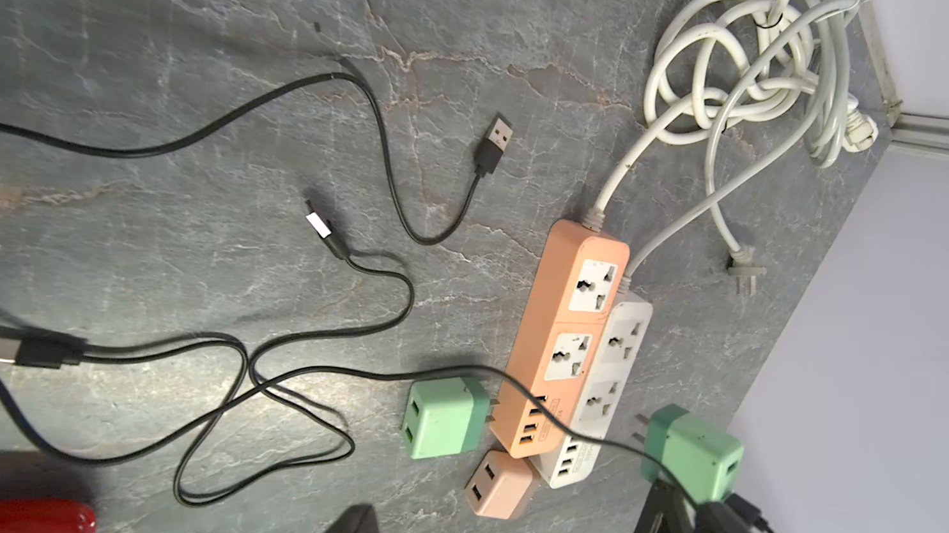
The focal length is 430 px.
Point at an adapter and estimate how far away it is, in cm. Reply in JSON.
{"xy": [695, 450], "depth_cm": 23.4}
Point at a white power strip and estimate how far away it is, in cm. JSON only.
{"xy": [612, 371], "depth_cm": 33.4}
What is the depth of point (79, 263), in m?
0.163
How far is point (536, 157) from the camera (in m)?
0.259
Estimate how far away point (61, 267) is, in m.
0.161
